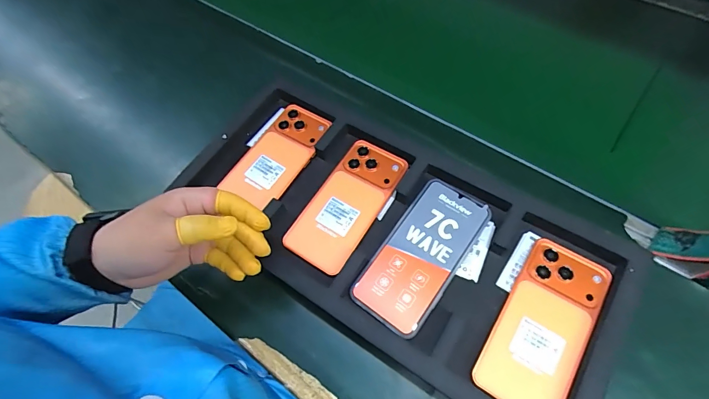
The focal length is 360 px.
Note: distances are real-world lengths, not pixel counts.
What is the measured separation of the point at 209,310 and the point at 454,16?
26.56 inches

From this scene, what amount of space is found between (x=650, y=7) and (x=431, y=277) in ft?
2.030

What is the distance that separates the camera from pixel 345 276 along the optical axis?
0.380 m

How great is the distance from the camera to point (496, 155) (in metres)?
0.473

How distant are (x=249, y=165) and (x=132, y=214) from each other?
157 millimetres

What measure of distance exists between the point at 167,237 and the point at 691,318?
519 mm

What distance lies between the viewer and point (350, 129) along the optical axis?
0.451 meters

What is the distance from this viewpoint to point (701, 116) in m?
0.520

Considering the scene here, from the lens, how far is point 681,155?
485mm

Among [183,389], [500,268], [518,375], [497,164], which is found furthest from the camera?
[497,164]

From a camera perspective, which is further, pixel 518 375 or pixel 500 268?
pixel 500 268

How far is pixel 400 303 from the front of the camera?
0.362 meters

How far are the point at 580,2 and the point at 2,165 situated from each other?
2.077 meters

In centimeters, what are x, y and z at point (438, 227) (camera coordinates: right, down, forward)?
(9.0, 3.0, 39.1)

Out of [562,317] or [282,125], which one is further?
[282,125]

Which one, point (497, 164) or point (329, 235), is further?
point (497, 164)

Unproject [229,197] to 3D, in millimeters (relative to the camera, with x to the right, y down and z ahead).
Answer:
(-121, -2, 350)

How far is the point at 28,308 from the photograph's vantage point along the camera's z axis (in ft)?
1.030

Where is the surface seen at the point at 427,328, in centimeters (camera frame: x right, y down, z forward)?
(7.2, 12.5, 35.4)

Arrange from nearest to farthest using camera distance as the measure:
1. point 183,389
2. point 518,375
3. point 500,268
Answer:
point 183,389 → point 518,375 → point 500,268

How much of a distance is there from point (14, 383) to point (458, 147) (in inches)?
18.08

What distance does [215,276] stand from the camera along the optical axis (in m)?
0.447

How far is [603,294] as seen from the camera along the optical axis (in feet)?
1.146
